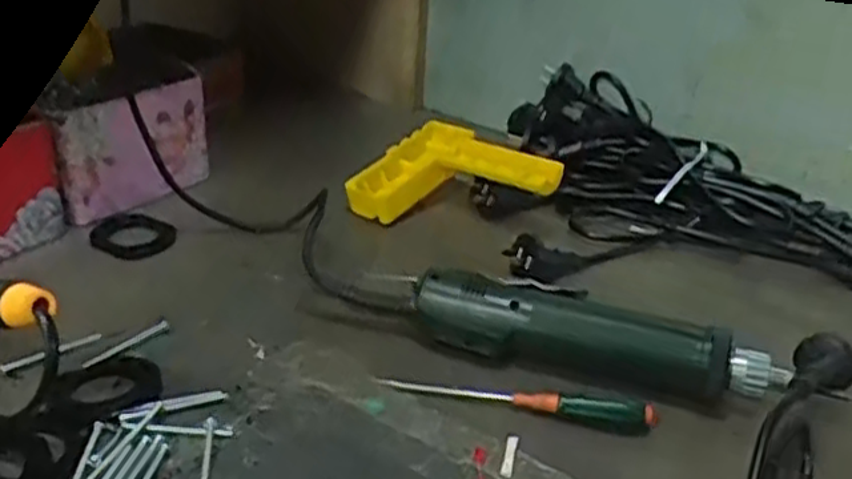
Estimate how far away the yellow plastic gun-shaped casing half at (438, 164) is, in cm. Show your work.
Opposite edges: (347, 202), (561, 162)
Real span ≈ 17.5 cm
Span in the image = √((561 - 347)² + (202 - 162)²) = 218 px
Focal length ≈ 830 px
Distance = focal length · real span / span in the image = 830 · 17.5 / 218 = 66.6 cm
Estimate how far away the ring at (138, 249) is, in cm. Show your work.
Opposite edges: (88, 235), (175, 240)
Real span ≈ 6.3 cm
Span in the image = √((175 - 88)² + (240 - 235)²) = 87 px
Distance = focal length · real span / span in the image = 830 · 6.3 / 87 = 60.1 cm
